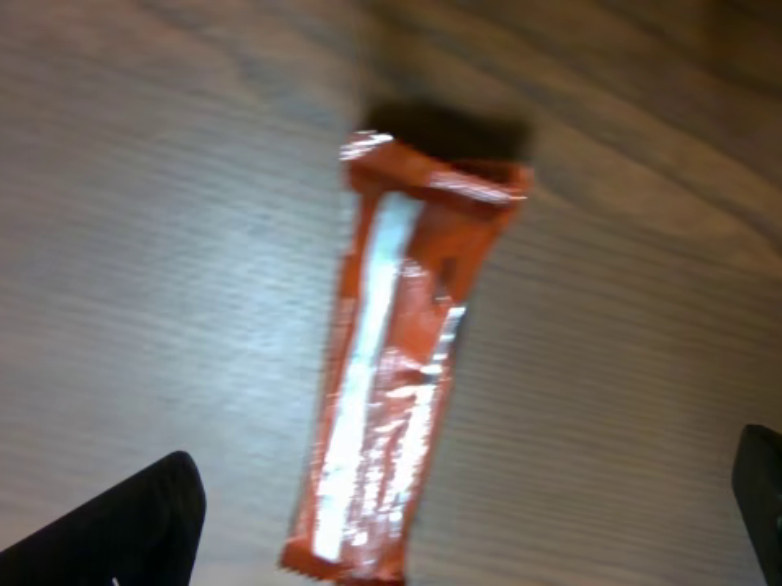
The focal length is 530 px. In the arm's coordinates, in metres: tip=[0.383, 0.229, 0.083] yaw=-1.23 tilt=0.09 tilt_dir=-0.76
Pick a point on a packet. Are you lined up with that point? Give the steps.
Packet: at (435, 205)
Spot straight below the gripper: (434, 327)
Offset right in the image ≈ 0.001 m
Offset up in the image ≈ 0.036 m
Image right, in the arm's axes = (cos(yaw), sin(yaw)) = (cos(-1.23), sin(-1.23)) = (0.334, -0.942)
Image up, in the arm's axes = (-sin(yaw), cos(yaw)) = (0.942, 0.334)
Move = offset right × image right + offset up × image up = 0.001 × (0.334, -0.942) + 0.036 × (0.942, 0.334) = (0.034, 0.011) m
Goal = tip + move = (0.383, 0.229) + (0.034, 0.011) = (0.417, 0.240) m
Length of the move = √(0.034² + 0.011²) = 0.036 m
Lined up (within 0.02 m)? 0.036 ≥ 0.02, so no
